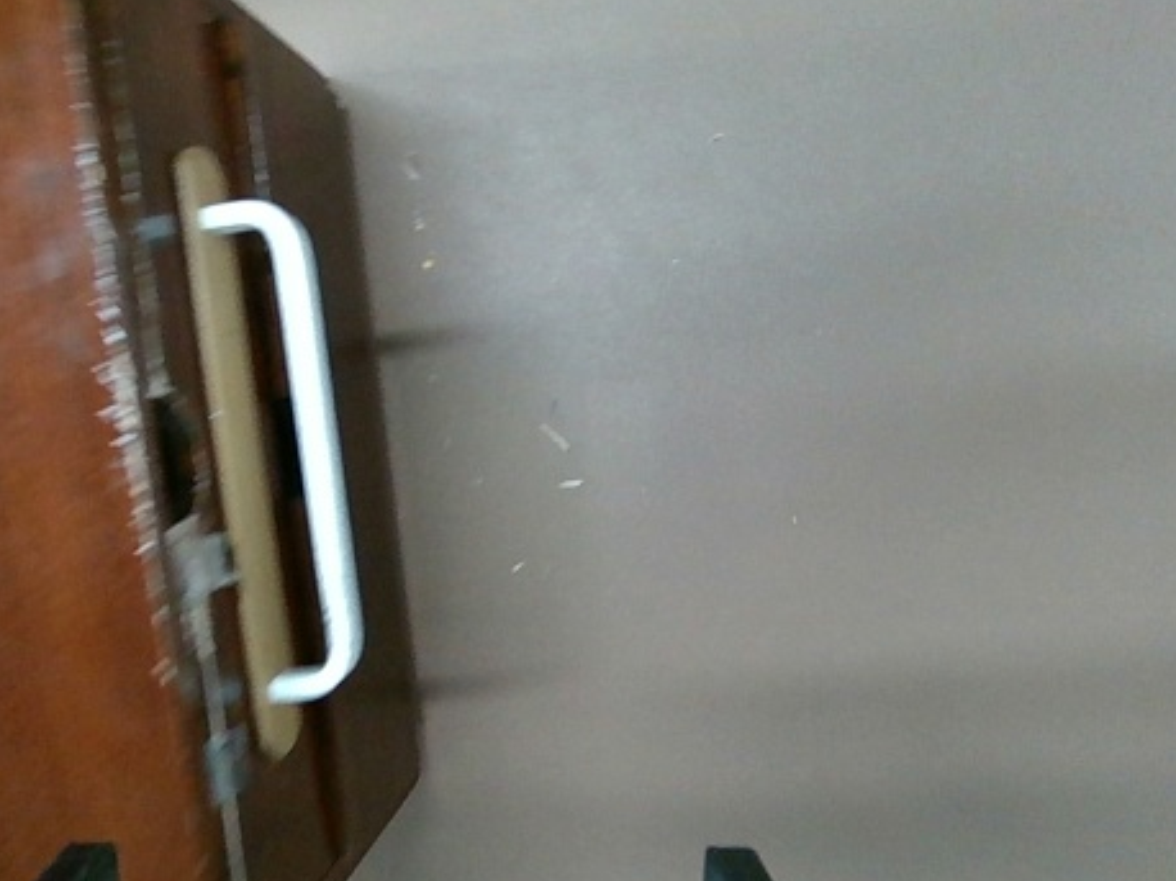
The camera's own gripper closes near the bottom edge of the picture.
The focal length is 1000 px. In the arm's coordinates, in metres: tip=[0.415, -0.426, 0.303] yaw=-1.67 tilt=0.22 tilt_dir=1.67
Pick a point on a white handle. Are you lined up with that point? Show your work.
White handle: pixel (281, 232)
Spot straight below the gripper: (599, 539)
Error right in the image ~ -0.086 m
Error up in the image ~ 0.125 m
Image right, in the arm's axes = (cos(yaw), sin(yaw)) = (cos(-1.67), sin(-1.67)) = (-0.099, -0.995)
Image up, in the arm's axes = (-sin(yaw), cos(yaw)) = (0.995, -0.099)
Move = error right * image right + error up * image up = -0.086 * (-0.099, -0.995) + 0.125 * (0.995, -0.099) = (0.133, 0.073) m
Goal = tip + move = (0.415, -0.426) + (0.133, 0.073) = (0.548, -0.353) m
Length of the move = sqrt(0.133**2 + 0.073**2) = 0.152 m
Lined up (within 0.02 m)? 0.152 >= 0.02, so no
